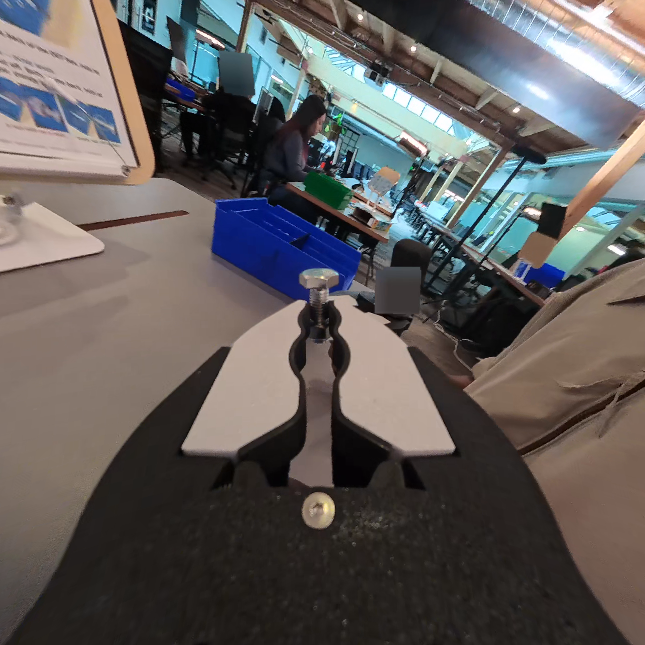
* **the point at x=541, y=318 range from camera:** 36.7cm.
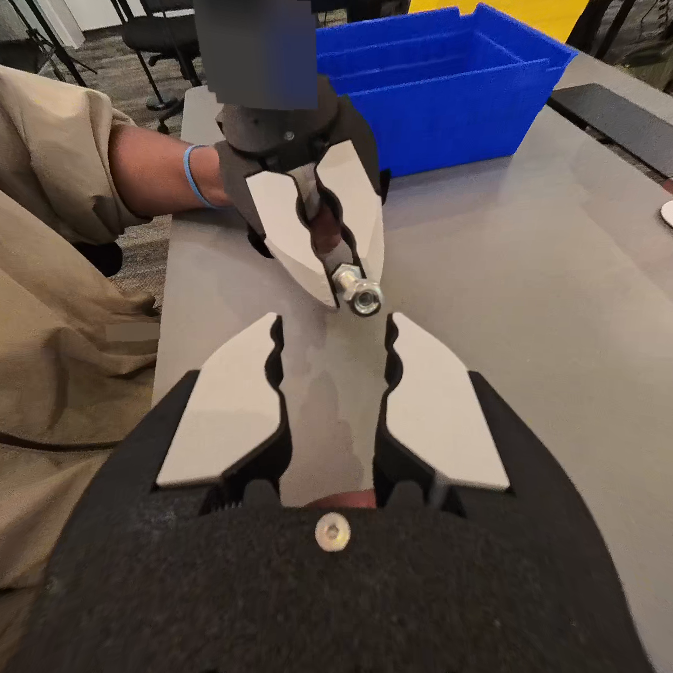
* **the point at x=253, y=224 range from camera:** 16.2cm.
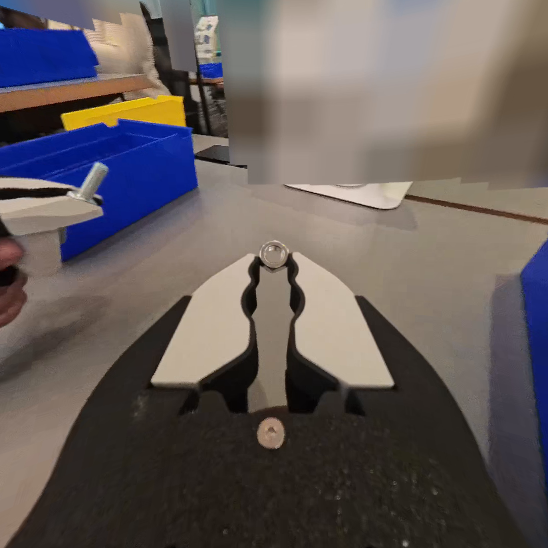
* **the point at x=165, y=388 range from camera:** 6.2cm.
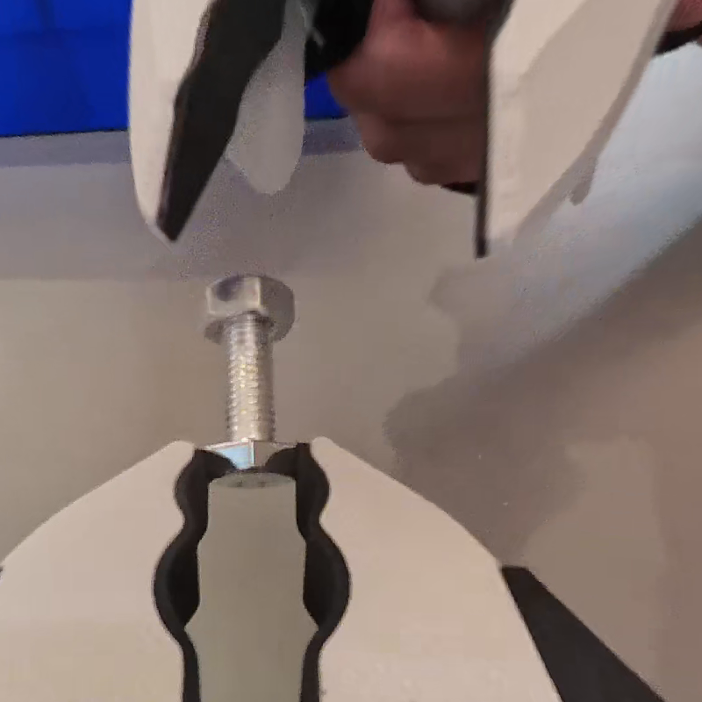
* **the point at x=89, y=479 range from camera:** 23.1cm.
